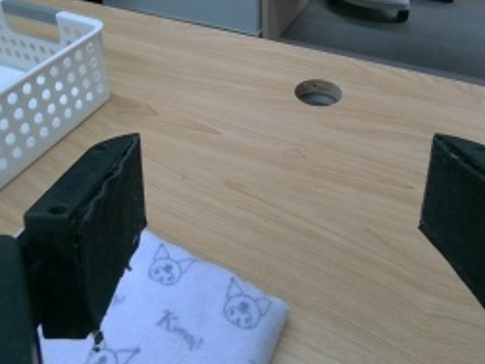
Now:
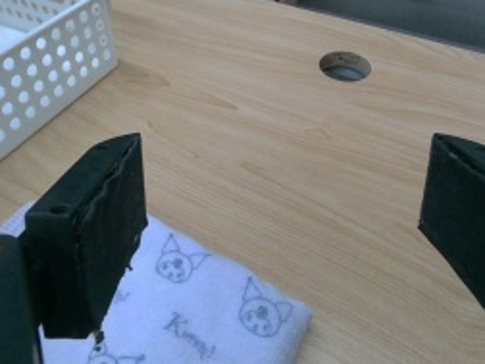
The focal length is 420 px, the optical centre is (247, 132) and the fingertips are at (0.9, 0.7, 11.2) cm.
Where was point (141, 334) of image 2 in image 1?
[136, 330]
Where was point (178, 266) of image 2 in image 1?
[168, 271]
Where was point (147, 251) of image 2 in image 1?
[140, 259]
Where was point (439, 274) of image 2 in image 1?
[405, 272]
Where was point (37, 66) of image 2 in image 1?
[37, 100]
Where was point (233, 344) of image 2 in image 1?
[218, 336]
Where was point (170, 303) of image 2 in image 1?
[162, 302]
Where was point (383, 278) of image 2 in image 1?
[354, 277]
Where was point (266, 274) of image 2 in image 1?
[247, 277]
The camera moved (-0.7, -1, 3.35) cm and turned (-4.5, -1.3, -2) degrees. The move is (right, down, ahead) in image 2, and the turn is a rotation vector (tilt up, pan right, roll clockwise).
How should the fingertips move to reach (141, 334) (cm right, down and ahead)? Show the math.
Same point in image 1: (136, 330)
Lens distortion: small
With the camera's turn undone = (136, 330) rotated by (4.5, 1.3, 2) degrees = (144, 286)
Parallax in y = 286 - 334 = -48 px
Pixels from centre = 286 - 132 = 154 px
Depth = (focal length * move down - pixels from centre * move ahead) / parallax = (420 * (-1) - 154 * 3.35) / (-48) = (-420 - 515.9) / (-48) = -935.9 / (-48) = 19.5 cm
Right of the camera = (x - centre x) * depth / focal length = (141 - 247) * 19.5 / 420 = -4.9 cm
Down from the camera = (y - centre y) * depth / focal length = (334 - 132) * 19.5 / 420 = 9.4 cm
From the fingertips = (right, down, depth) - fingertips = (-4.9, 9.4, 19.5) - (0.9, 0.7, 11.2) = (-5.8, 8.7, 8.3) cm
Between the fingers? no
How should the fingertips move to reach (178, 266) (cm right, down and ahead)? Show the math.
Same point in image 1: (168, 271)
Lens distortion: small
With the camera's turn undone = (168, 271) rotated by (4.5, 1.3, 2) degrees = (175, 232)
Parallax in y = 232 - 266 = -34 px
Pixels from centre = 232 - 132 = 100 px
Depth = (focal length * move down - pixels from centre * move ahead) / parallax = (420 * (-1) - 100 * 3.35) / (-34) = (-420 - 335) / (-34) = -755 / (-34) = 22.2 cm
Right of the camera = (x - centre x) * depth / focal length = (178 - 247) * 22.2 / 420 = -3.6 cm
Down from the camera = (y - centre y) * depth / focal length = (266 - 132) * 22.2 / 420 = 7.1 cm
From the fingertips = (right, down, depth) - fingertips = (-3.6, 7.1, 22.2) - (0.9, 0.7, 11.2) = (-4.5, 6.4, 11.0) cm
Between the fingers? no
